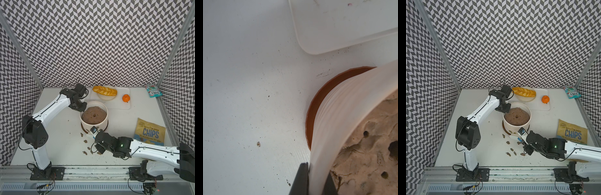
Which is farther from the spot the photo was taken from, the soil located at (394, 127) or the spot at pixel (246, 71)? Answer: The farther one is the spot at pixel (246, 71).
the spot at pixel (347, 19) further than 0.5 m from cam
(Y/N) Answer: N
From where this photo was taken, how far away is the spot at pixel (259, 30)? Answer: That's 0.207 m.
Depth to the spot at pixel (237, 160), please. Answer: Roughly 0.241 m from the viewpoint.
The spot at pixel (382, 23) — depth? Answer: Approximately 0.184 m.
How distant is the spot at pixel (347, 19) from the soil located at (394, 127)? Answer: Around 0.176 m.
So how far away from us is the spot at pixel (263, 57) in this picture? Answer: Depth: 0.211 m.
